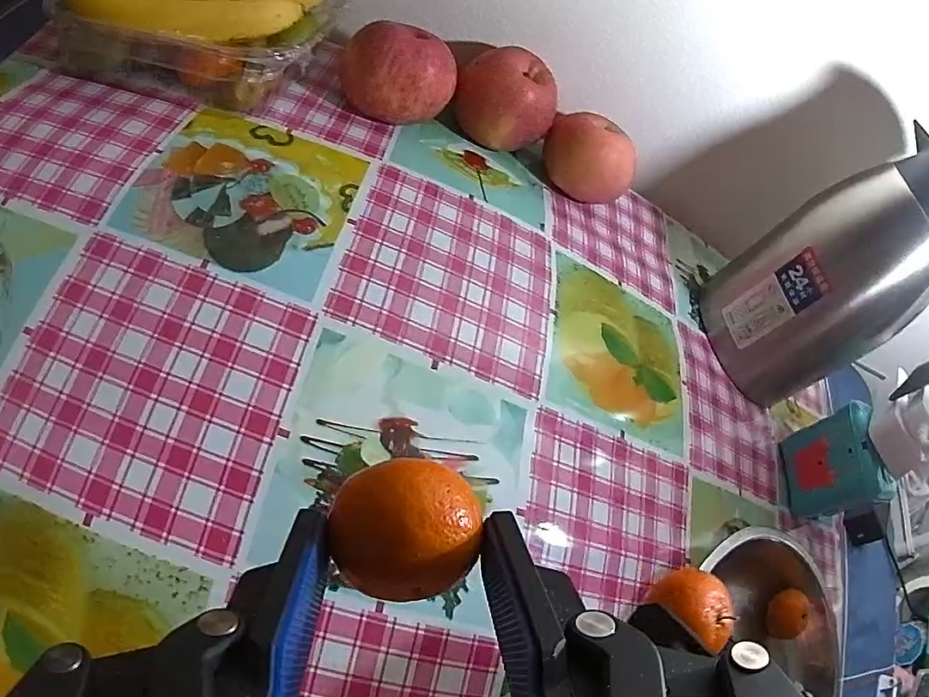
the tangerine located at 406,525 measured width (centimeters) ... 3.4
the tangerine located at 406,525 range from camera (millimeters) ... 108
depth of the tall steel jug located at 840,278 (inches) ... 10.5
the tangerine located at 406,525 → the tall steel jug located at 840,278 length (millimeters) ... 360
